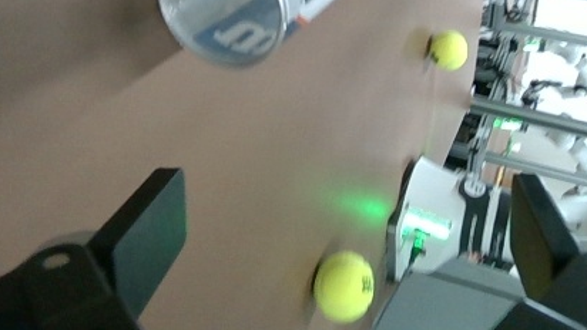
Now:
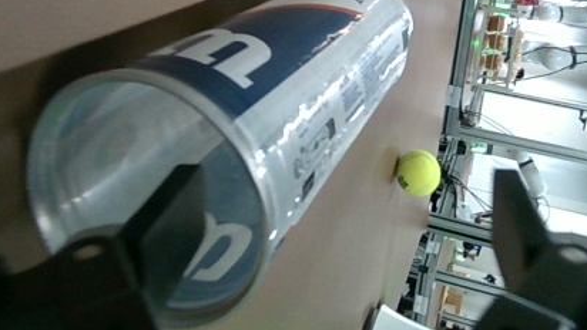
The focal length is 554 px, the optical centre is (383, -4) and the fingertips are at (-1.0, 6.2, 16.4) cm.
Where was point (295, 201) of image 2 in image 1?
[300, 0]
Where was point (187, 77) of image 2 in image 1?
out of view
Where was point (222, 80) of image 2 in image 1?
out of view
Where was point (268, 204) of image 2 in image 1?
[282, 0]
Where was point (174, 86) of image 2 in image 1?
out of view
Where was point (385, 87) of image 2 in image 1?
out of view
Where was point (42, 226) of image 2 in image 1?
[165, 15]
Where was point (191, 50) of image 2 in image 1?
out of view
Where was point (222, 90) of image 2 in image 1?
out of view
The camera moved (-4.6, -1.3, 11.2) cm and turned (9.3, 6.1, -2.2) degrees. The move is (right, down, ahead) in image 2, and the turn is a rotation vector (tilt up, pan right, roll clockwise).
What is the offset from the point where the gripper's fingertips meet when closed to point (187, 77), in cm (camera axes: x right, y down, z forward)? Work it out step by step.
Same point in image 1: out of view, so can't triangulate
Depth by eye: about 15.4 cm
Right of the camera = (x - centre x) * depth / focal length = (187 - 383) * 15.4 / 554 = -5.4 cm
Down from the camera = (y - centre y) * depth / focal length = (77 - (-4)) * 15.4 / 554 = 2.3 cm
From the fingertips = (right, down, depth) - fingertips = (-5.4, 2.3, 15.4) - (-1.0, 6.2, 16.4) = (-4.4, -3.9, -1.0) cm
Would closing now pinch that exact spot? no
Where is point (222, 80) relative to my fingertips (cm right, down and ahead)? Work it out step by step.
Same point in image 1: out of view, so can't triangulate
Depth by eye: about 15.9 cm
Right of the camera = (x - centre x) * depth / focal length = (222 - 383) * 15.9 / 554 = -4.6 cm
Down from the camera = (y - centre y) * depth / focal length = (80 - (-4)) * 15.9 / 554 = 2.4 cm
From the fingertips = (right, down, depth) - fingertips = (-4.6, 2.4, 15.9) - (-1.0, 6.2, 16.4) = (-3.6, -3.8, -0.5) cm
Would closing now pinch that exact spot? no
